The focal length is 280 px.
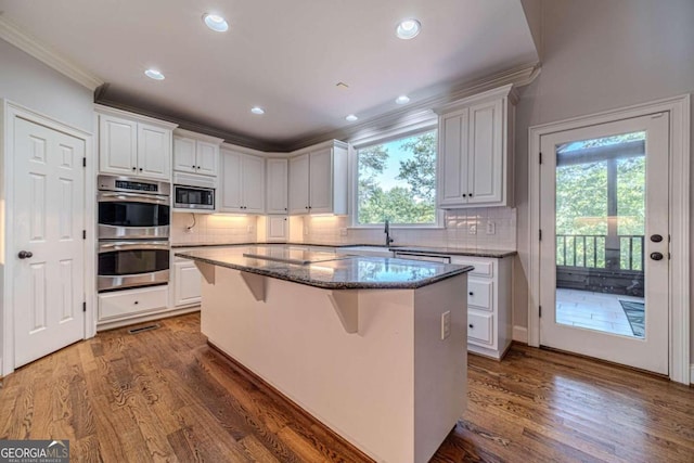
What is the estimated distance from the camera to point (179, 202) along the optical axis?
12.2 feet

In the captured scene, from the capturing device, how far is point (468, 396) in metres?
1.93

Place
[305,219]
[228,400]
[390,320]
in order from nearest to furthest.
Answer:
[390,320] → [228,400] → [305,219]

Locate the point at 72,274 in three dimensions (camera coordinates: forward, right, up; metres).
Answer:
(2.80, -2.72, -0.43)

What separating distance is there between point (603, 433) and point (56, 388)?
3.52 m

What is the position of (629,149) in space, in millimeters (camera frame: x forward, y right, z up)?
(2326, 2326, 679)

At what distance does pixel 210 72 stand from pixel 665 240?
414 centimetres

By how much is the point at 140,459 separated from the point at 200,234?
10.8 ft

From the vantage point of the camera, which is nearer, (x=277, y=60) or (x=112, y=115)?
(x=277, y=60)

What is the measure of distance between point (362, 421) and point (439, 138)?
2.71 metres

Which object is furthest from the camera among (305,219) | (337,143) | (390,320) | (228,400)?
(305,219)

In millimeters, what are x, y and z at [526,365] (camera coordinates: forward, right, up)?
(2363, 1501, -1125)

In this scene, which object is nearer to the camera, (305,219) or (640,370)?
(640,370)

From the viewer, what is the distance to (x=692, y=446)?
1.48 metres

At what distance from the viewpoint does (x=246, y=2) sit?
188cm

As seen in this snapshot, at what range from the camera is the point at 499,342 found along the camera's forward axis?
2471 millimetres

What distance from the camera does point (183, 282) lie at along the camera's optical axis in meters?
3.76

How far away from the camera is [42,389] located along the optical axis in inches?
78.4

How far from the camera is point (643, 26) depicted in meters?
2.26

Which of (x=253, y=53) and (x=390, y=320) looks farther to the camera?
(x=253, y=53)

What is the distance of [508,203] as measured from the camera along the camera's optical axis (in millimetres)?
2703

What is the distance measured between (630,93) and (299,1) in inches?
106

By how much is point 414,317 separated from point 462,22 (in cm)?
215
